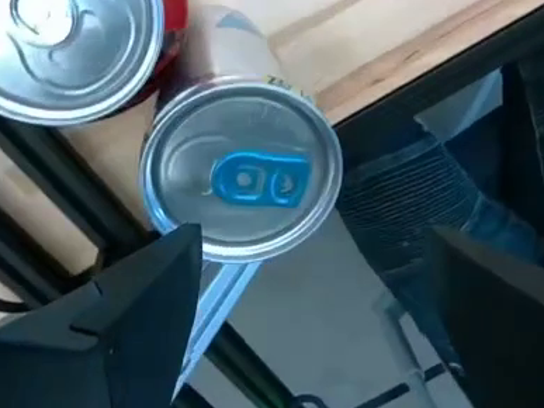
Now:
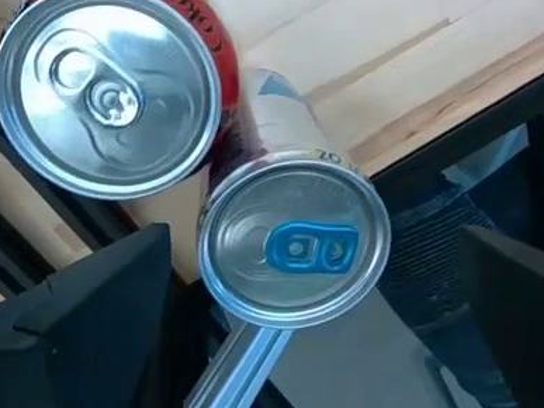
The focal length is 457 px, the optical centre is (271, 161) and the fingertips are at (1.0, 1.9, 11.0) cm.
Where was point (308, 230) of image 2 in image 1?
[256, 161]
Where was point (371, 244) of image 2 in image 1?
[323, 175]
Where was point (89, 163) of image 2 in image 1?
[20, 85]
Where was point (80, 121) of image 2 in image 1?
[7, 36]
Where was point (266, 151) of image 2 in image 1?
[213, 75]
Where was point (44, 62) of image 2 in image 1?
out of view
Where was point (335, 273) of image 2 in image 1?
[285, 206]
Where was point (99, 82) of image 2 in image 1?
out of view
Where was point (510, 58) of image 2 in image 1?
[482, 4]
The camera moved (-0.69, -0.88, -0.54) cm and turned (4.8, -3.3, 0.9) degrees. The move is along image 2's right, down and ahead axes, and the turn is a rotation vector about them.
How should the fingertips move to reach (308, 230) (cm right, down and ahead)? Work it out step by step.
Same point in image 1: (256, 161)
Lens distortion: small
Without the rotation = (256, 161) rotated by (-4.8, 3.3, -0.9) degrees = (283, 199)
Parallax in y = 199 - 230 = -31 px
Pixels from centre = 199 - 161 = 38 px
Depth = (focal length * move down - pixels from centre * move ahead) / parallax = (457 * (-0.88) - 38 * (-0.54)) / (-31) = (-402.16 - (-20.52)) / (-31) = -381.64 / (-31) = 12.3 cm
Right of the camera = (x - centre x) * depth / focal length = (308 - 271) * 12.3 / 457 = 1.0 cm
Down from the camera = (y - centre y) * depth / focal length = (230 - 161) * 12.3 / 457 = 1.9 cm
Offset = (right, down, depth) - fingertips = (1.0, 1.9, 12.3) - (1.0, 1.9, 11.0) = (0.0, 0.0, 1.3) cm
Would closing now pinch that exact spot? maybe
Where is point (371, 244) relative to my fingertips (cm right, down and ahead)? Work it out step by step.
Same point in image 1: (323, 175)
Lens distortion: small
Without the rotation = (323, 175) rotated by (-4.8, 3.3, -0.9) degrees = (351, 213)
Parallax in y = 213 - 244 = -31 px
Pixels from centre = 213 - 161 = 52 px
Depth = (focal length * move down - pixels from centre * move ahead) / parallax = (457 * (-0.88) - 52 * (-0.54)) / (-31) = (-402.16 - (-28.08)) / (-31) = -374.08 / (-31) = 12.1 cm
Right of the camera = (x - centre x) * depth / focal length = (371 - 271) * 12.1 / 457 = 2.6 cm
Down from the camera = (y - centre y) * depth / focal length = (244 - 161) * 12.1 / 457 = 2.2 cm
Offset = (right, down, depth) - fingertips = (2.6, 2.2, 12.1) - (1.0, 1.9, 11.0) = (1.6, 0.3, 1.1) cm
Would closing now pinch that exact spot? maybe
